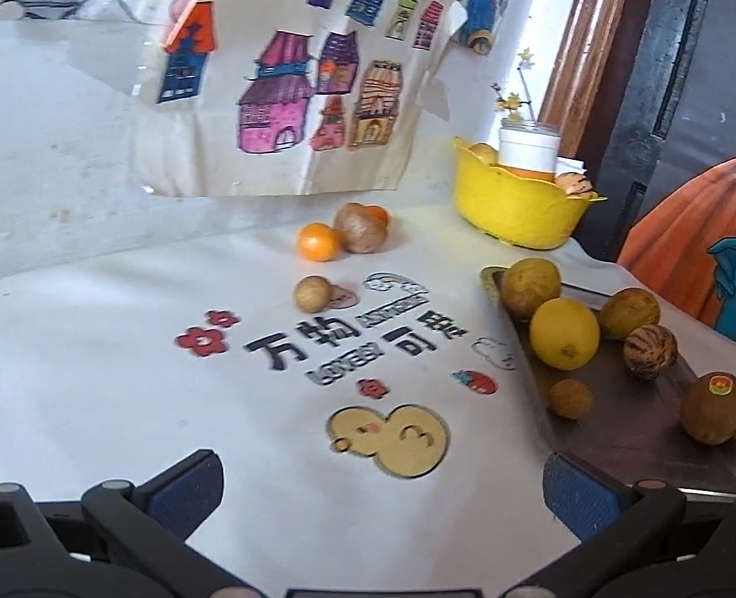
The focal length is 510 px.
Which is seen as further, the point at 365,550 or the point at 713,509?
the point at 365,550

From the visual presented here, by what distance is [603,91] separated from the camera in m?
0.80

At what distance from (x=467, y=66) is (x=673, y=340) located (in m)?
0.46

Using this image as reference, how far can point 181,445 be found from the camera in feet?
0.71

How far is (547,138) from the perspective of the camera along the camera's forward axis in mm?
591

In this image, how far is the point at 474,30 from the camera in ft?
1.96

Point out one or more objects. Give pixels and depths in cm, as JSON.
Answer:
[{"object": "yellow bowl", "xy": [514, 201], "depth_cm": 59.0}, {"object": "yellow lemon", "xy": [565, 333], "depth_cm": 35.3}, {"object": "small round brown fruit", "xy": [312, 294], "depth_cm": 34.7}, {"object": "metal tray", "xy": [636, 439], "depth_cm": 31.5}, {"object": "sticker", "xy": [720, 385], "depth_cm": 30.9}]

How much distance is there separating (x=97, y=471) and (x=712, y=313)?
1021 mm

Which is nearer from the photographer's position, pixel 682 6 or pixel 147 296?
pixel 147 296

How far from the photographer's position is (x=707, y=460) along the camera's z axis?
0.31m

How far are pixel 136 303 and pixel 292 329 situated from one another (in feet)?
0.35

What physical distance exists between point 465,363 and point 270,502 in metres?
0.19

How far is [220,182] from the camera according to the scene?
39.8cm

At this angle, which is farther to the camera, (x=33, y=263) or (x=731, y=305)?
(x=731, y=305)

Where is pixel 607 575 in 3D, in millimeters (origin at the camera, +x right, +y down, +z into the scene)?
(35, 40, 60)

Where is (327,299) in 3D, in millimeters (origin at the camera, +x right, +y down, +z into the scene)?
(-28, 0, 355)

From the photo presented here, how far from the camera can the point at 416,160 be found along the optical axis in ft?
2.12

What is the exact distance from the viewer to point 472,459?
0.861 feet
